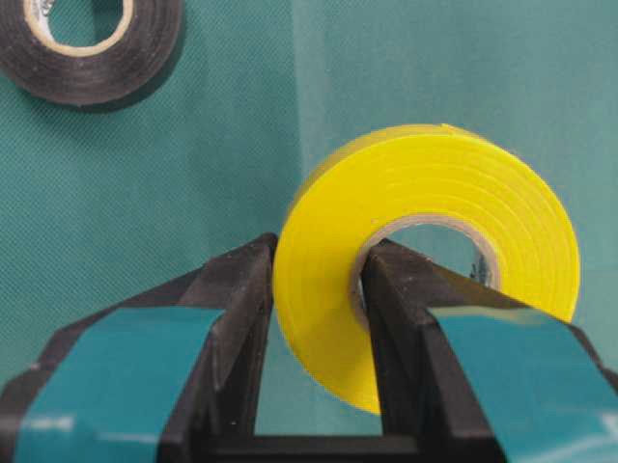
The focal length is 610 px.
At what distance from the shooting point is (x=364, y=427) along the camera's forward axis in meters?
0.240

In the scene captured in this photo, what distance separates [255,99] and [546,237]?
0.445ft

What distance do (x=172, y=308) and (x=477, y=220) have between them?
0.221ft

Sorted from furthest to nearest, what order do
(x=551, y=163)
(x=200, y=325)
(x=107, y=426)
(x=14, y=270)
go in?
(x=551, y=163), (x=14, y=270), (x=200, y=325), (x=107, y=426)

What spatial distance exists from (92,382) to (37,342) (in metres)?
0.165

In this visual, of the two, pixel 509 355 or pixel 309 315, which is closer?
pixel 509 355

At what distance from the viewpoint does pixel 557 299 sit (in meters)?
0.134

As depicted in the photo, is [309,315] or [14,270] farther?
[14,270]

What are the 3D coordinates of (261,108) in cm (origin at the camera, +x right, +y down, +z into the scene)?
(-1.5, -4.6, 23.5)

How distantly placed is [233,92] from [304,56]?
0.031m

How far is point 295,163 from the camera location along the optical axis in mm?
237

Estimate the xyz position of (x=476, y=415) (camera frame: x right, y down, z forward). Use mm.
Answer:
(20, 21, 70)

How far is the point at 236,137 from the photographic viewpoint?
0.234 m

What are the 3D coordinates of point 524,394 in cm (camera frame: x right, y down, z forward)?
(2.7, 2.0, 7.2)

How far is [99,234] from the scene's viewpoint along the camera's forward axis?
0.229m

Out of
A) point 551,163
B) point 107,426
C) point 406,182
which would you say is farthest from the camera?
point 551,163

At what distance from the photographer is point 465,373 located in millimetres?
77

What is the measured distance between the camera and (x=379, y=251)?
13.0cm

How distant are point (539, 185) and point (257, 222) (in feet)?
0.416

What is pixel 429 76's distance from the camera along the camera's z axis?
0.243 m

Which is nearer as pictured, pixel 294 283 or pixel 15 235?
pixel 294 283

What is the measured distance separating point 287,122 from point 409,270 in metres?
0.132

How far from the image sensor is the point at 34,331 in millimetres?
226
